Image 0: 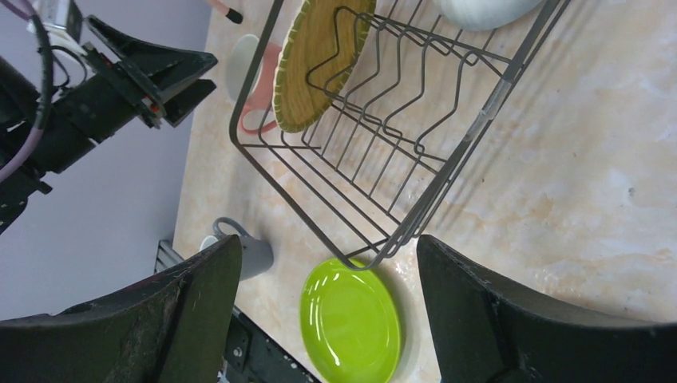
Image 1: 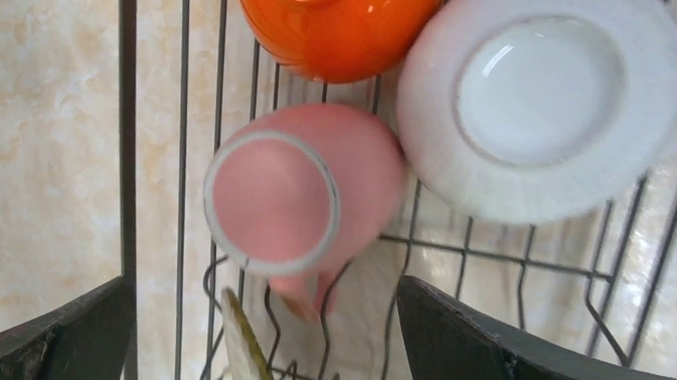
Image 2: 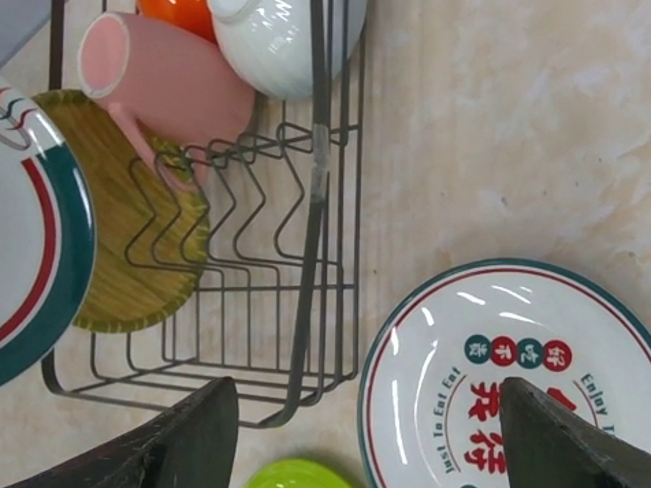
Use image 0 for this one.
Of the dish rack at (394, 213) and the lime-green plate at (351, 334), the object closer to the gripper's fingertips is the dish rack.
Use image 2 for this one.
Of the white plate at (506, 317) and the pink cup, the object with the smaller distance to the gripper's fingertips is the white plate.
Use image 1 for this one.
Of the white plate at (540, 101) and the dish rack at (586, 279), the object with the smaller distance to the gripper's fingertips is the white plate.
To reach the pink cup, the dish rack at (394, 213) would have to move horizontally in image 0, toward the left.
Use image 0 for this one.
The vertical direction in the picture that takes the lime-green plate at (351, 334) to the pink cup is up.
